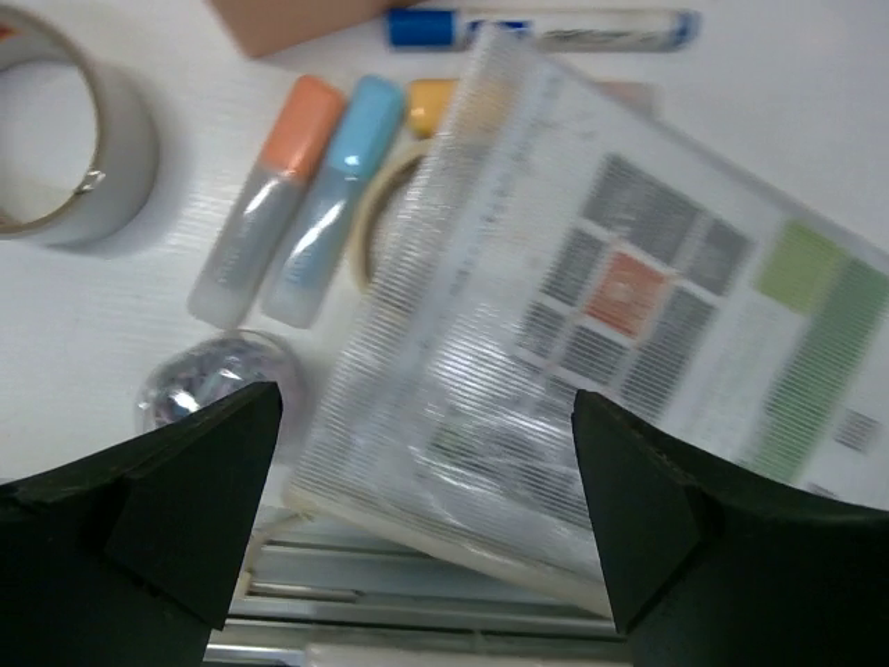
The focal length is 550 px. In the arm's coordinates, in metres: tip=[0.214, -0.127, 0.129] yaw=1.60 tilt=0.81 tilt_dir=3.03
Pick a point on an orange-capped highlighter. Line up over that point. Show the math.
Orange-capped highlighter: at (267, 204)
Spot straight below the gripper: (398, 352)
Gap right in the picture ~ -0.059 m
Gap up in the picture ~ 0.068 m
Picture right, in the arm's axes = (cos(yaw), sin(yaw)) = (cos(1.60), sin(1.60)) = (-0.029, 1.000)
Picture up, in the arm's axes = (-sin(yaw), cos(yaw)) = (-1.000, -0.029)
Move = gap right * picture right + gap up * picture up = -0.059 * (-0.029, 1.000) + 0.068 * (-1.000, -0.029) = (-0.066, -0.061) m
Goal = tip + move = (0.214, -0.127) + (-0.066, -0.061) = (0.148, -0.188) m
Distance to move = sqrt((-0.066)**2 + (-0.061)**2) = 0.090 m
Lined up already (within 0.02 m)? 0.090 >= 0.02, so no
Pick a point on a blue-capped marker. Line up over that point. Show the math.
Blue-capped marker: at (303, 267)
Spot straight below the gripper: (398, 352)
Gap right in the picture ~ -0.044 m
Gap up in the picture ~ 0.040 m
Picture right, in the arm's axes = (cos(yaw), sin(yaw)) = (cos(1.60), sin(1.60)) = (-0.029, 1.000)
Picture up, in the arm's axes = (-sin(yaw), cos(yaw)) = (-1.000, -0.029)
Move = gap right * picture right + gap up * picture up = -0.044 * (-0.029, 1.000) + 0.040 * (-1.000, -0.029) = (-0.039, -0.045) m
Goal = tip + move = (0.214, -0.127) + (-0.039, -0.045) = (0.175, -0.172) m
Distance to move = sqrt((-0.039)**2 + (-0.045)**2) = 0.060 m
Lined up already (within 0.02 m)? 0.060 >= 0.02, so no
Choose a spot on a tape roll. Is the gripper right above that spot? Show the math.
Tape roll: at (113, 191)
Spot straight below the gripper: (398, 352)
Gap right in the picture ~ -0.117 m
Gap up in the picture ~ 0.069 m
Picture right, in the arm's axes = (cos(yaw), sin(yaw)) = (cos(1.60), sin(1.60)) = (-0.029, 1.000)
Picture up, in the arm's axes = (-sin(yaw), cos(yaw)) = (-1.000, -0.029)
Move = gap right * picture right + gap up * picture up = -0.117 * (-0.029, 1.000) + 0.069 * (-1.000, -0.029) = (-0.066, -0.119) m
Goal = tip + move = (0.214, -0.127) + (-0.066, -0.119) = (0.148, -0.246) m
Distance to move = sqrt((-0.066)**2 + (-0.119)**2) = 0.136 m
Lined up (within 0.02 m)? 0.136 >= 0.02, so no
